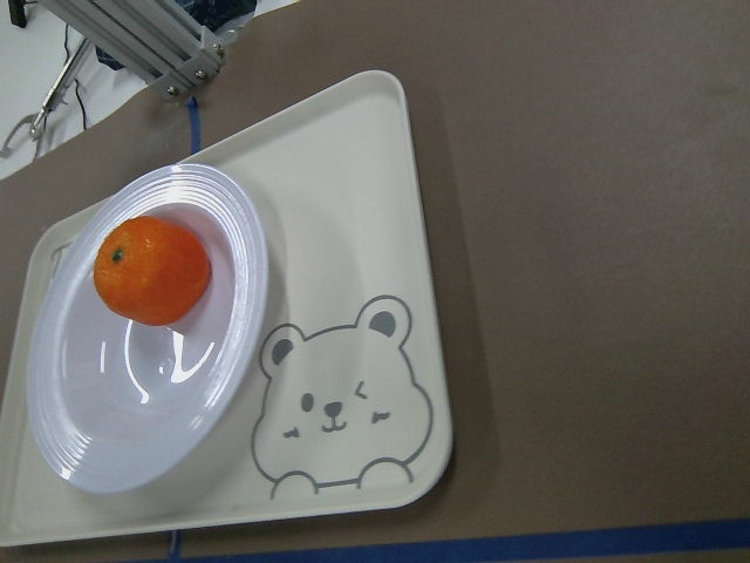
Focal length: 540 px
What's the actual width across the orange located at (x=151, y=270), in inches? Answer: 2.8 in
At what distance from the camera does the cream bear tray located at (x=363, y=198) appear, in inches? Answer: 13.4 in
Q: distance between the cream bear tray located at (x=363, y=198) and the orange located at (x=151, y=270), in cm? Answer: 14.0 cm
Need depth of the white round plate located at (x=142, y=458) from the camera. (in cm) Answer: 35.3 cm
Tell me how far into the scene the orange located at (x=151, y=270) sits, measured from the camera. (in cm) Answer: 34.0 cm
